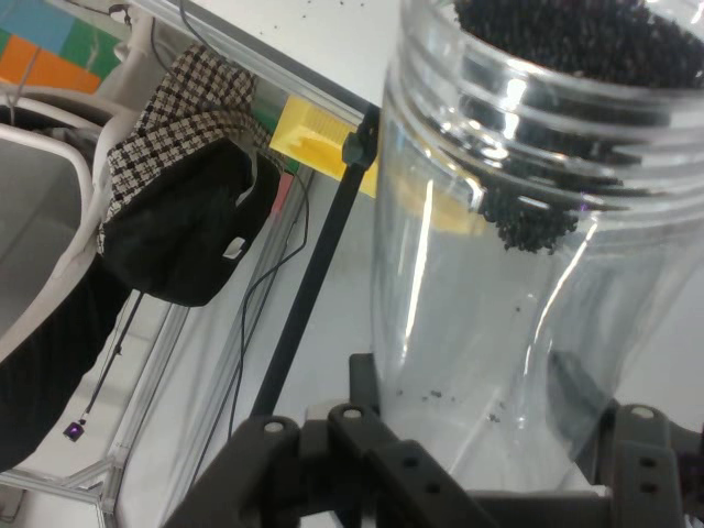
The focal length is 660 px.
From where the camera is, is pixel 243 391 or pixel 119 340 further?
pixel 119 340

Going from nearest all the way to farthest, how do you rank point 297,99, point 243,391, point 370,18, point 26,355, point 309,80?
point 370,18 < point 309,80 < point 297,99 < point 26,355 < point 243,391

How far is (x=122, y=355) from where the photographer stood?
3.289 meters

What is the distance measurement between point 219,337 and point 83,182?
1.471 m

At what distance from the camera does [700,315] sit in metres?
0.815

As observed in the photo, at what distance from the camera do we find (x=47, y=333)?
119.1 centimetres

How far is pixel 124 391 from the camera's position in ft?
10.801

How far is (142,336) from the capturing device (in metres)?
3.310

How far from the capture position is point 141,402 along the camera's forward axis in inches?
123.09

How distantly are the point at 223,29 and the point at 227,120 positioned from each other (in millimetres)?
561

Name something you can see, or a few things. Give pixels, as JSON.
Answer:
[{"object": "jar", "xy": [517, 276]}]

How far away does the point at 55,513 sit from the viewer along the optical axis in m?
3.249

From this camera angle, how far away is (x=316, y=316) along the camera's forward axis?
1.890 m

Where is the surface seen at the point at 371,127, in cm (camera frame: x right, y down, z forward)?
(2.1, -14.7, 71.3)

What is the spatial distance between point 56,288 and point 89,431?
2.354 metres

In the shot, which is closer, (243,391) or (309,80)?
(309,80)

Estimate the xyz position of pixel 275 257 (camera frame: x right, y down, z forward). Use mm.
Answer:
(-287, -24, 2500)

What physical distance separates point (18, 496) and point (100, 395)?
0.629 metres
